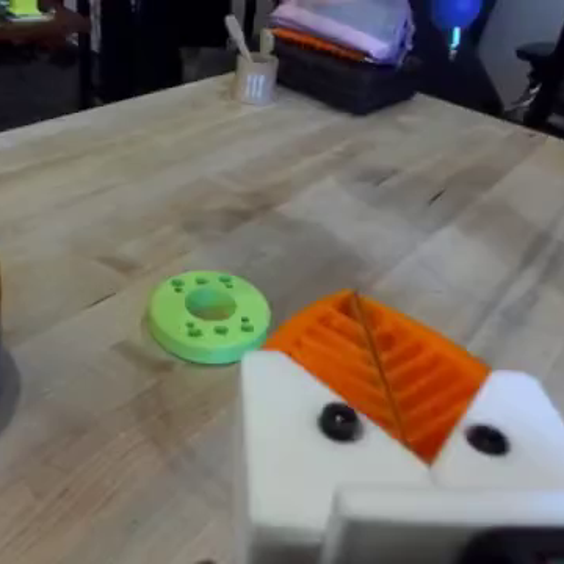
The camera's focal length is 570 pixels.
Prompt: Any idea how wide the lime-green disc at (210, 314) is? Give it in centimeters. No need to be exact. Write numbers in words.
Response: nine centimetres

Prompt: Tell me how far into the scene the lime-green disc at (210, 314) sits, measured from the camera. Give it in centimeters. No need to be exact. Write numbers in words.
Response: forty-three centimetres

